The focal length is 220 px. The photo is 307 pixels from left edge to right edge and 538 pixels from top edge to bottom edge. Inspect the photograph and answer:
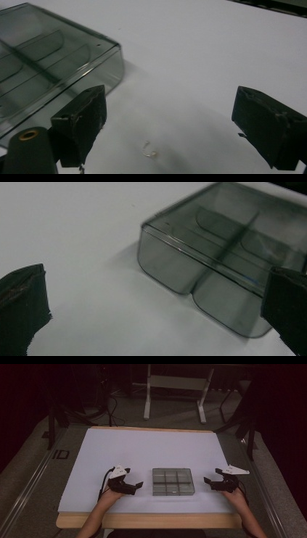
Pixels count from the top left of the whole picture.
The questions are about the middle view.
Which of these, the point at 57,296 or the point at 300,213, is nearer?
the point at 57,296

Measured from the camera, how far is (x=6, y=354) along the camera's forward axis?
59 mm

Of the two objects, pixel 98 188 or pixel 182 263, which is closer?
pixel 182 263

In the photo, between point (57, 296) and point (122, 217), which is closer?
point (57, 296)

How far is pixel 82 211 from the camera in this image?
10.62 inches

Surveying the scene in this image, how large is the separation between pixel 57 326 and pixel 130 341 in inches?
2.14

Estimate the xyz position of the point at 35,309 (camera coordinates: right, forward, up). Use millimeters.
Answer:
(-42, 75, -14)

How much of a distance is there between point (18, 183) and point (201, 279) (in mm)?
292

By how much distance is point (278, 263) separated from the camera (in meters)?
0.262

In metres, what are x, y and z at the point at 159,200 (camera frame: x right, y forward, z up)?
(0.008, 0.330, 0.103)

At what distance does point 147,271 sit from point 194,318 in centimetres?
6.0

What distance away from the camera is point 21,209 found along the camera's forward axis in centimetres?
25.0

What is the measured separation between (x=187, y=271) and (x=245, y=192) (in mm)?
179

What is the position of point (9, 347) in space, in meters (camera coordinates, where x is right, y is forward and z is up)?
(-0.042, 0.061, -0.023)

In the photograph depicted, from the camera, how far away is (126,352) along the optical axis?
0.499 ft

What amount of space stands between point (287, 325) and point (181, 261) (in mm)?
98

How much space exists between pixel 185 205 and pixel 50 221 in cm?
15.4

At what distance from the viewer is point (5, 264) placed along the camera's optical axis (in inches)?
7.31

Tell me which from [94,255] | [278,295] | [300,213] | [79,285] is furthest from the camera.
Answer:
[300,213]

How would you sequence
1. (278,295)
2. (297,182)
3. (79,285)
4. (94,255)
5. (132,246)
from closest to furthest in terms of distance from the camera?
(278,295) → (79,285) → (94,255) → (132,246) → (297,182)

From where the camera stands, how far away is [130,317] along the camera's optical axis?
0.173 metres

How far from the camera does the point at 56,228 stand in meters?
0.236

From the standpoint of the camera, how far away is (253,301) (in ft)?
0.507
